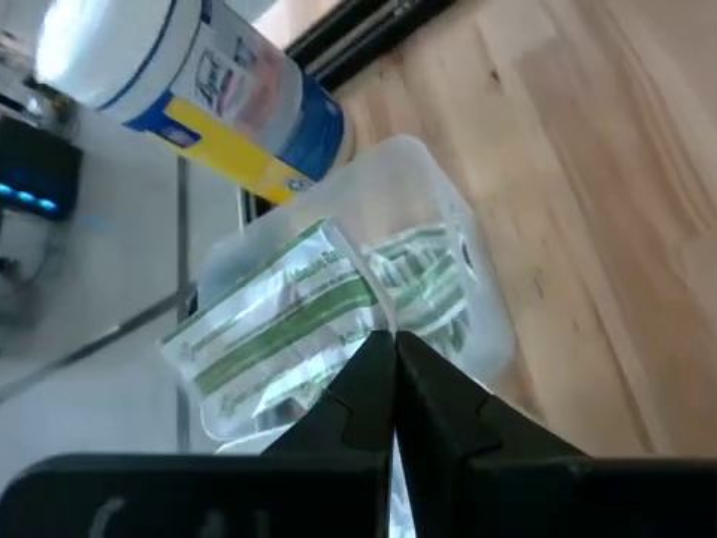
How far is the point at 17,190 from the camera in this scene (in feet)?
9.12

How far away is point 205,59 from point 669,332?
0.30 m

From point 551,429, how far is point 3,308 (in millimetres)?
3690

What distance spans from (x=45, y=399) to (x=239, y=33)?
2.85 meters

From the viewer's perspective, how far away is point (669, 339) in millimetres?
238

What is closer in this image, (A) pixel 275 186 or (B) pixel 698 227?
(B) pixel 698 227

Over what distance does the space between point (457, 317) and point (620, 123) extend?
148mm

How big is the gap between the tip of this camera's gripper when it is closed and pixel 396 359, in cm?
2.0

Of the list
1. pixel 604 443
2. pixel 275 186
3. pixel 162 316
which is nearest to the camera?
pixel 604 443

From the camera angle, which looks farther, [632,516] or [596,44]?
[596,44]

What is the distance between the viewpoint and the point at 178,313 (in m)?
2.00

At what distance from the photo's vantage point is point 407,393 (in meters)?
0.09

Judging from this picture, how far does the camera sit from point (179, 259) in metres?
2.12

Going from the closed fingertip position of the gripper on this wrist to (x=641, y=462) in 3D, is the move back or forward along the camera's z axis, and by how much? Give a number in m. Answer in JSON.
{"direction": "back", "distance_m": 0.074}

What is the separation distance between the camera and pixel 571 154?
0.29 m

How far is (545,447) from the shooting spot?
2.33 inches

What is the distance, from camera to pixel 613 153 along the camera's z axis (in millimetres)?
279

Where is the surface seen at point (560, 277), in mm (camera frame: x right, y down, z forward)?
(117, 5, 279)

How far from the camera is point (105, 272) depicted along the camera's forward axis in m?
2.51

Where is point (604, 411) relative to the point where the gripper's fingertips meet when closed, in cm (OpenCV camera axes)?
(11.6, 5.3, 13.7)

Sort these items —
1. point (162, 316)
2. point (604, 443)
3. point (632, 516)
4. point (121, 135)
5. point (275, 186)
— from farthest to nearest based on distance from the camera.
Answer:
point (121, 135) → point (162, 316) → point (275, 186) → point (604, 443) → point (632, 516)

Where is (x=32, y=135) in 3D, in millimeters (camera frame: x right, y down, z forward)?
(-1983, -812, 2916)

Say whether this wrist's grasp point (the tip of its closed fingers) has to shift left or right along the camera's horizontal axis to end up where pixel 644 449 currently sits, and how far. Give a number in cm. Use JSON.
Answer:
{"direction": "right", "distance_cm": 12.8}

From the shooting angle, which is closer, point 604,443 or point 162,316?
point 604,443

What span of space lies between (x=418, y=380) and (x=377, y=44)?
39.1cm

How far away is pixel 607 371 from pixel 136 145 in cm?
293.0

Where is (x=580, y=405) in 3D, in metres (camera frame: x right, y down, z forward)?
(0.117, 0.072, 0.254)
